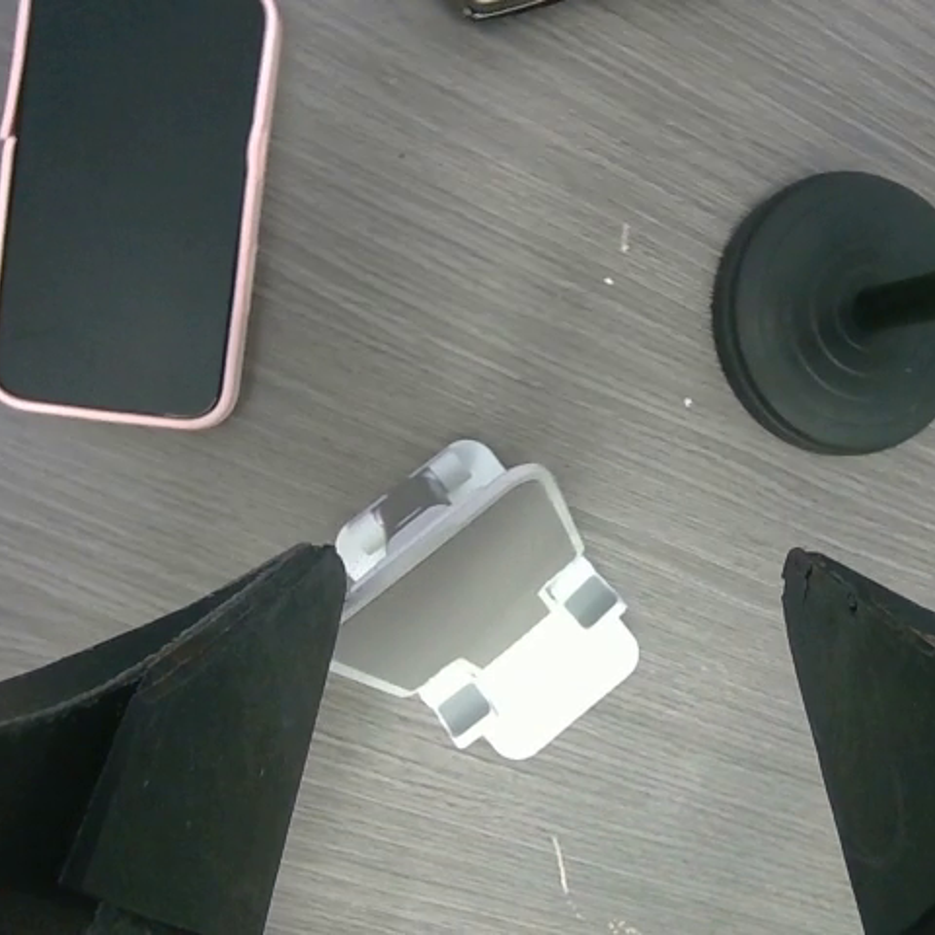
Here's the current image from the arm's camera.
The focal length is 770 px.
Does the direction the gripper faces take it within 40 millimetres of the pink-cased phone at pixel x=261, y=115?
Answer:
No.
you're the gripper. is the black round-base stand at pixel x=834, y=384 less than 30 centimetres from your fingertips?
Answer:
Yes.
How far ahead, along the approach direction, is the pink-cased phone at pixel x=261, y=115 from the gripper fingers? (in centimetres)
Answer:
Approx. 17.0 centimetres.
